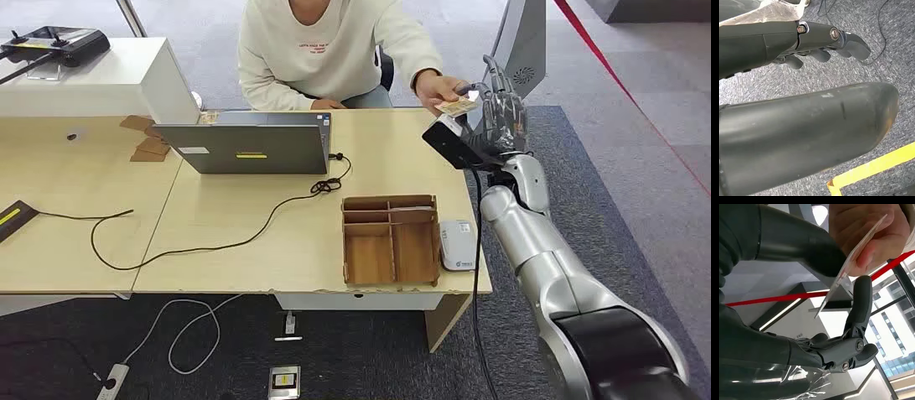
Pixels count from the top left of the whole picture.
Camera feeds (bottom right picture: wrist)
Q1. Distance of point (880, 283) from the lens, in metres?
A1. 3.554 metres

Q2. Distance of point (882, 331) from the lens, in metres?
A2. 3.606 metres

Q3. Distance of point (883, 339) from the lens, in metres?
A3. 3.614 metres

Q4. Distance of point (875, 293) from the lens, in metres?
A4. 3.647 metres

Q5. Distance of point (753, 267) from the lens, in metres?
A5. 2.287 metres

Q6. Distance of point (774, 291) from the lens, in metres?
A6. 3.278 metres

